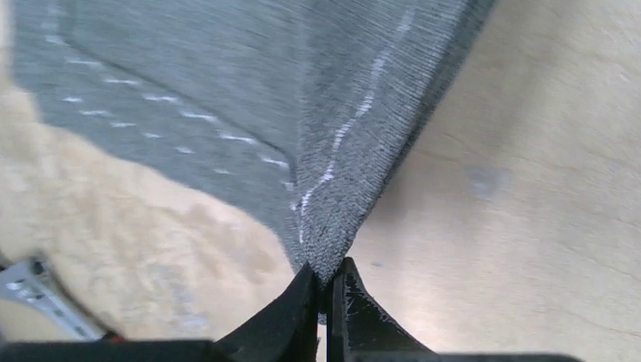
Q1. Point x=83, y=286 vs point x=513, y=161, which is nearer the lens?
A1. The nearer one is point x=513, y=161.

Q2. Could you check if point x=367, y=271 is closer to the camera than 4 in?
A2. No

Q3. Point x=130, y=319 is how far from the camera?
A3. That's 11.8 in.

